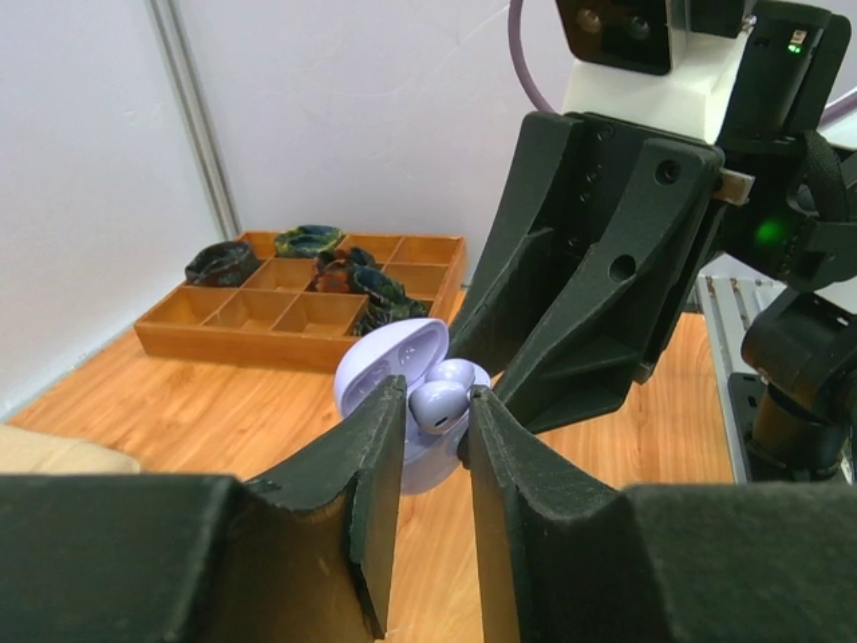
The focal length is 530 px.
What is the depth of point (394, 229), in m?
0.80
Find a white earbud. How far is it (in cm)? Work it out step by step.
Location: (438, 405)
Edge pixels: (416, 423), (460, 383)
Span in pixels = √((460 - 416)² + (423 - 383)²) = 59 px
Physical span ≈ 1.7 cm
Depth = focal length · physical span / span in pixels = 530 · 1.7 / 59 = 15.3 cm
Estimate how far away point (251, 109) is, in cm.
75.9
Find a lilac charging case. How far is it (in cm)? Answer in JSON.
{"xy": [409, 347], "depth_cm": 16.5}
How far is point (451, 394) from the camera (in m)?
0.15
